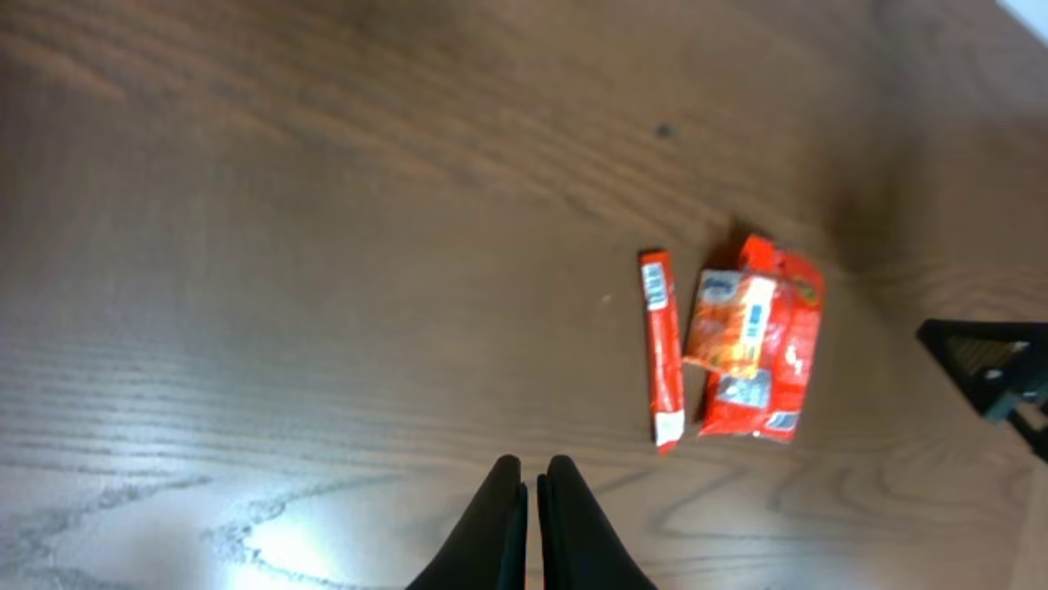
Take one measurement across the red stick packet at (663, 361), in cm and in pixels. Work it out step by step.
True span ≈ 15.5 cm
Endpoints: (655, 251), (671, 447)
Span in pixels = sqrt((671 - 655)^2 + (447 - 251)^2) = 197 px
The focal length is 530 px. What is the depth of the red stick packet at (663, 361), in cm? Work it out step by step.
Distance = focal length * true span / span in pixels = 530 * 15.5 / 197 = 41.7 cm
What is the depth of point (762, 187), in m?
0.44
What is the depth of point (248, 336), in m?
0.28
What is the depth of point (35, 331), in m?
0.24
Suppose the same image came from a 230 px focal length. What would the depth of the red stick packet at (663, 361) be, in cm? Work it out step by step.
Distance = focal length * true span / span in pixels = 230 * 15.5 / 197 = 18.1 cm
